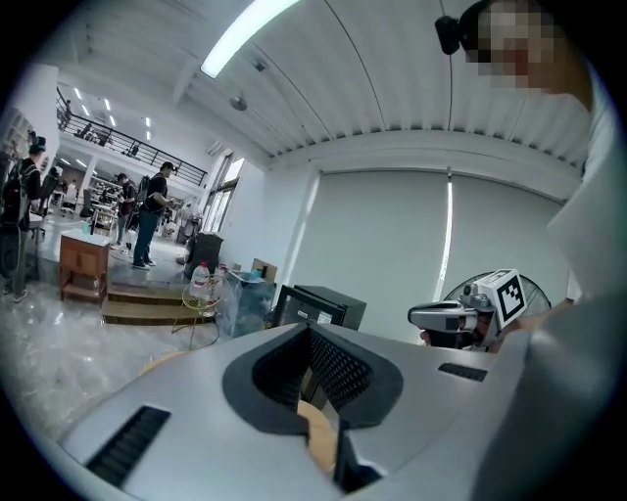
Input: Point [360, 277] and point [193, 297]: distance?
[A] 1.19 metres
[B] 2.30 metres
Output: B
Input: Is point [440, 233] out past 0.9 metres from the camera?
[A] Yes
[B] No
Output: A
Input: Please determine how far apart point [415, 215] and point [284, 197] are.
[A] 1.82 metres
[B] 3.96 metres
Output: A
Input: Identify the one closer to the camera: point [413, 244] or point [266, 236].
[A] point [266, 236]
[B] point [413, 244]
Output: B
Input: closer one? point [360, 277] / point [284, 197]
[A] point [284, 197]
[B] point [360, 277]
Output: B
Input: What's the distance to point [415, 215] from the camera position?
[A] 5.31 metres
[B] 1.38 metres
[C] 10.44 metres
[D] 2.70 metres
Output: B
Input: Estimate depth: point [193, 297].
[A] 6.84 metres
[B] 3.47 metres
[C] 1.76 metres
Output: C
